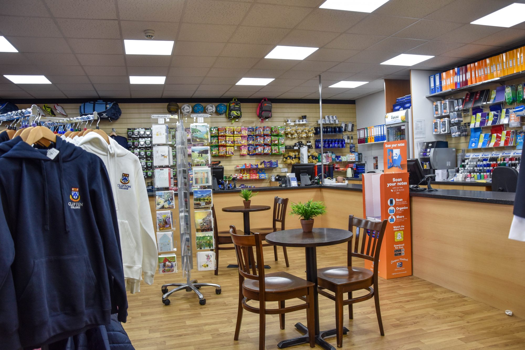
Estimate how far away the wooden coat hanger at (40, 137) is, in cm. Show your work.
Endpoints: (28, 135), (56, 137)
Real size ~ 11.2 cm
Apparent size = sqrt((56 - 28)**2 + (137 - 135)**2) = 28 px
Focal length ~ 380 px
Depth = focal length * real size / apparent size = 380 * 11.2 / 28 = 152.0 cm
